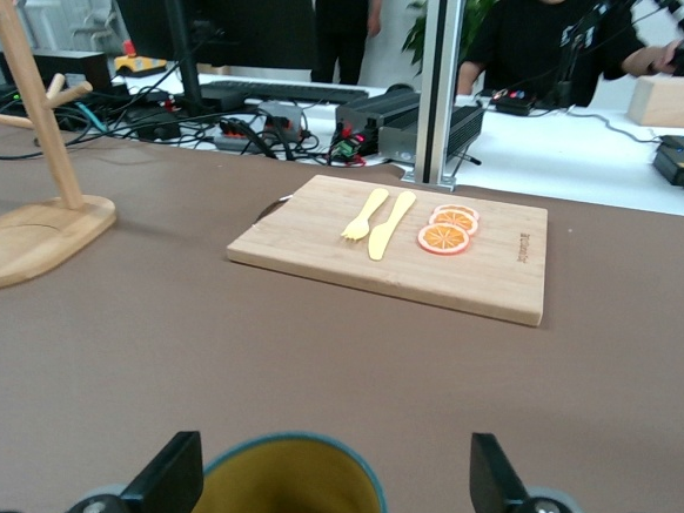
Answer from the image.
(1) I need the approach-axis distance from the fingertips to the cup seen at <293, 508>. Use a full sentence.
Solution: Ignoring sideways offset, the cup seen at <293, 508> is ahead of the fingertips along the gripper's axis by 27mm.
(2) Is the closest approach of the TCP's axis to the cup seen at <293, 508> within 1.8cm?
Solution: no
